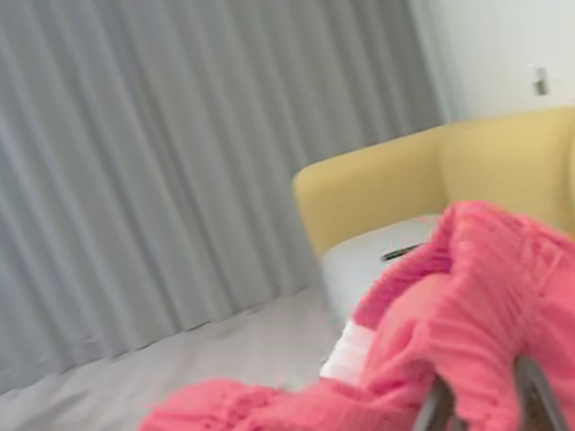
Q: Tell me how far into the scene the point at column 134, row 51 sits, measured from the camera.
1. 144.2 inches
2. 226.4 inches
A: 1
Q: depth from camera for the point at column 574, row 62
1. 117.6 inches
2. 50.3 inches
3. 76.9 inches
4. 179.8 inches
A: 3
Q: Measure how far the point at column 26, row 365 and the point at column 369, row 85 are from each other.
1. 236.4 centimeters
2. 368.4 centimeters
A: 1
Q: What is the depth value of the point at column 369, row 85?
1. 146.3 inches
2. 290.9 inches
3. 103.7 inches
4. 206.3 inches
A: 1
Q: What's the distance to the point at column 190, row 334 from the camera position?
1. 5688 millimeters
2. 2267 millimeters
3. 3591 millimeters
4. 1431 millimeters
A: 3
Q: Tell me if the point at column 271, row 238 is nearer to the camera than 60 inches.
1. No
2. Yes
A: 1
